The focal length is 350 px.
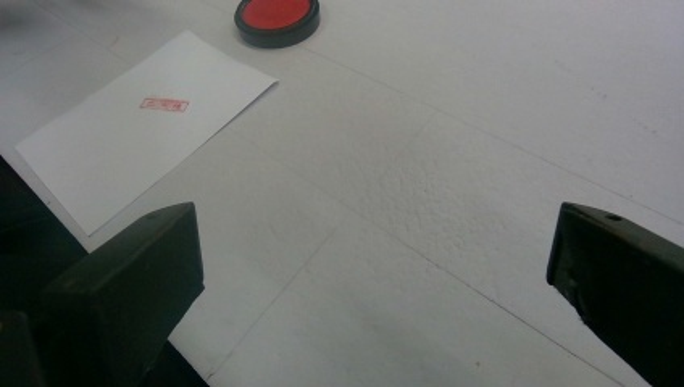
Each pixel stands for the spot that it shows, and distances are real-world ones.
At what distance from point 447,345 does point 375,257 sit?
52 millimetres

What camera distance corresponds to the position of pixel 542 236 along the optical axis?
0.179 meters

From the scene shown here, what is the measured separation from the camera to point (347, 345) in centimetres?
15.9

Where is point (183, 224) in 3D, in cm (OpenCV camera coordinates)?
(-3.8, 0.8, 8.4)

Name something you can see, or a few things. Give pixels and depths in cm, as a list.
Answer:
- small red imprint (165, 104): 25.0 cm

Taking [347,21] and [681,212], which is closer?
[681,212]

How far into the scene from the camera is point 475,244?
179 mm

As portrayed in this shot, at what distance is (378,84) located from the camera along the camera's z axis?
0.803 feet

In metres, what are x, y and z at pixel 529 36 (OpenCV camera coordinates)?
(0.141, -0.117, 0.260)

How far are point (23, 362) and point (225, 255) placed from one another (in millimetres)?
143

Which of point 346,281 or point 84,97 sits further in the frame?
point 84,97

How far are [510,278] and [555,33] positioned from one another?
0.200 meters

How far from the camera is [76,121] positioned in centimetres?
24.8

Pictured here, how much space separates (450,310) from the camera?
163 millimetres

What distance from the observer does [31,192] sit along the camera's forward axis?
229 millimetres

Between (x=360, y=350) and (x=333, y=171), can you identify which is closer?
(x=360, y=350)

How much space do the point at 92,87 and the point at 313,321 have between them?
248mm

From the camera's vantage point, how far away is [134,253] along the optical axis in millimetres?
66
